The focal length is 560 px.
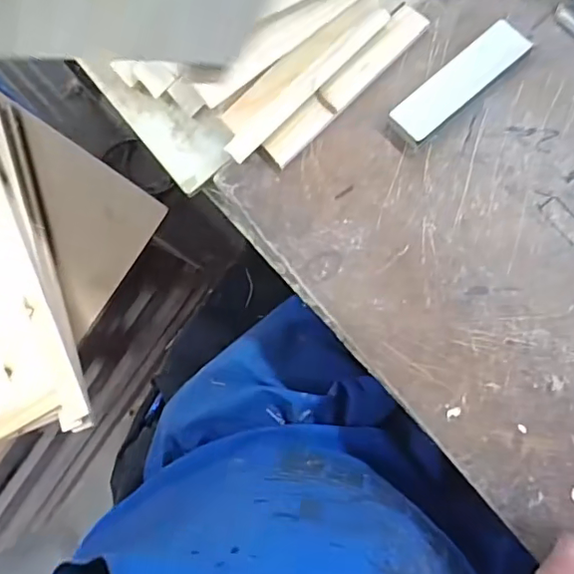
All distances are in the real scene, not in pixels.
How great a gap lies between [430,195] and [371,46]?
123 millimetres

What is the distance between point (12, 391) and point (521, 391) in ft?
1.948

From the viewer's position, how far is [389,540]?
1.061 ft

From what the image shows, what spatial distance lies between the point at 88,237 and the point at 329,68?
18.21 inches

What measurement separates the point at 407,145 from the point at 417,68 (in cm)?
6.3

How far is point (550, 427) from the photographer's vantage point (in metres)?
0.388

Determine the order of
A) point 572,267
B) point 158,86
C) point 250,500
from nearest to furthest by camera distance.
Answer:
point 250,500, point 572,267, point 158,86

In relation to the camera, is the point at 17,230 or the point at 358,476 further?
the point at 17,230

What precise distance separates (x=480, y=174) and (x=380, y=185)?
2.94 inches

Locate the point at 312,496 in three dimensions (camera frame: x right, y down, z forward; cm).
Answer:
(1.6, 13.6, 36.0)

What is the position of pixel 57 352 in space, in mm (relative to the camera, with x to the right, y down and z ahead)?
(-282, 80, 683)

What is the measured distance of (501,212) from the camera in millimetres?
411

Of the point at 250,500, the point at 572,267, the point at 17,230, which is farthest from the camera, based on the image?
the point at 17,230

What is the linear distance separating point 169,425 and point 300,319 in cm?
15.1

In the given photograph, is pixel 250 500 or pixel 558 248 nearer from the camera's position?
pixel 250 500

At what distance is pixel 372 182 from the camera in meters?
0.423

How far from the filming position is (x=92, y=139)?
4.116 feet

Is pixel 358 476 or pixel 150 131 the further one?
pixel 150 131

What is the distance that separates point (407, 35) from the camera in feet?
1.392

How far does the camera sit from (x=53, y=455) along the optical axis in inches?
36.72

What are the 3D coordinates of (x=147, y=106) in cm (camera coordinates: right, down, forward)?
(-11.4, -14.8, 45.5)

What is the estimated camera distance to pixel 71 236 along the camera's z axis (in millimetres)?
757

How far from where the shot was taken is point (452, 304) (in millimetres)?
405
